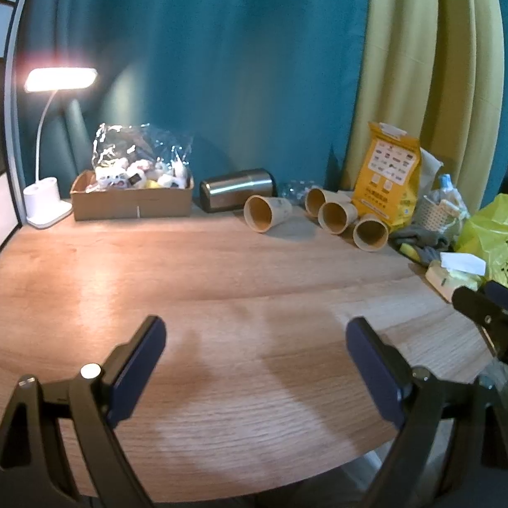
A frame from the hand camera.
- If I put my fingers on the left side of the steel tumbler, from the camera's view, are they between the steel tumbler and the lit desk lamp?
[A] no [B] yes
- [B] yes
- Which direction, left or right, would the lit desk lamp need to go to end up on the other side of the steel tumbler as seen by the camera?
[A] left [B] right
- [B] right
